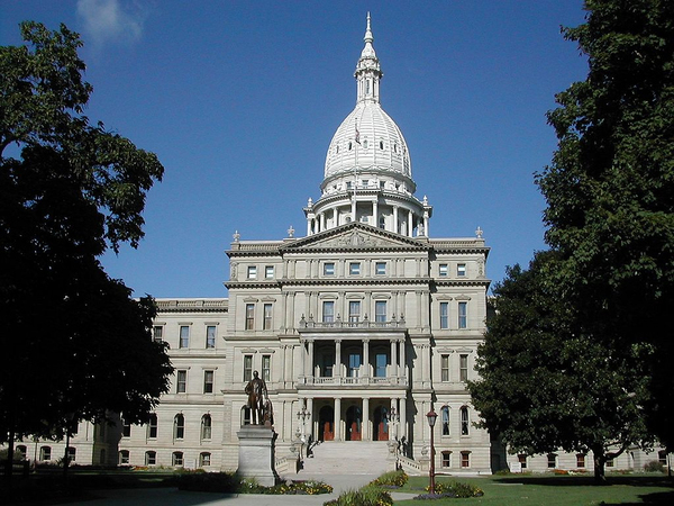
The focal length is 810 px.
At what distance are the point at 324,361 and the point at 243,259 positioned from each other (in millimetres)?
13003

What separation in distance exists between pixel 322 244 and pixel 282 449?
19176 millimetres

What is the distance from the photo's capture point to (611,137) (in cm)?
2302

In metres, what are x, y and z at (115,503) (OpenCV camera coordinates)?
(-7.87, 8.86, 28.72)

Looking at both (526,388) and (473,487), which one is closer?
(473,487)

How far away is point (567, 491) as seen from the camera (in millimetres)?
37344

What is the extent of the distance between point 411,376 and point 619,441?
29154 millimetres

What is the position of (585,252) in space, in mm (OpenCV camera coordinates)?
(6789, -15, 22094)

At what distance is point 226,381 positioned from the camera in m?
76.9

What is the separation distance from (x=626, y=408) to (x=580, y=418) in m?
2.50

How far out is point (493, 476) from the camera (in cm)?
6156

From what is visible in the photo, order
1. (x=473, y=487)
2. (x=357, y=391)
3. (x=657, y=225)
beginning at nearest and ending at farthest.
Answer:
(x=657, y=225), (x=473, y=487), (x=357, y=391)

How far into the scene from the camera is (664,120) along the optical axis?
69.9ft

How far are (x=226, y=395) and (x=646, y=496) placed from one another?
48.6 metres

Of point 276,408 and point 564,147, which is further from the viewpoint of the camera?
point 276,408

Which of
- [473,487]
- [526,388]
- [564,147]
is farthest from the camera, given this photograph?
[526,388]

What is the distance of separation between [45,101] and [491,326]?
32.0 m

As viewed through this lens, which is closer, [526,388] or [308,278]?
[526,388]

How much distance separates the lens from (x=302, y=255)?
7675 centimetres

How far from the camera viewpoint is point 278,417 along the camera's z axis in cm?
7412

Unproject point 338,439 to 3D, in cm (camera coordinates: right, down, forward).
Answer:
(14, 1593, 6938)

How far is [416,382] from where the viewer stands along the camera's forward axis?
241 feet

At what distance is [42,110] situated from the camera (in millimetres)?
30391
